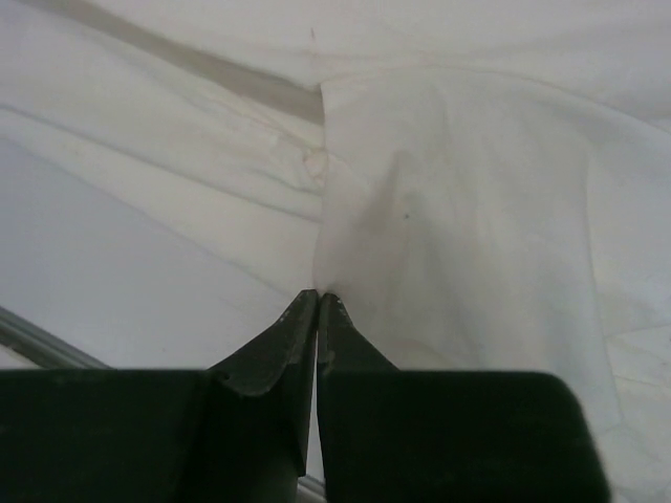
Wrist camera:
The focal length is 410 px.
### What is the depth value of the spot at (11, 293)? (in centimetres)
~30.1 centimetres.

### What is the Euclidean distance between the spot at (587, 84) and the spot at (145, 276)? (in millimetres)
~267 millimetres.

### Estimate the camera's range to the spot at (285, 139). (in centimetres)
~21.9 centimetres.

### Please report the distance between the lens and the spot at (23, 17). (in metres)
~0.238 metres.

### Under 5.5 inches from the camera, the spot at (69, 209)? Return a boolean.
False

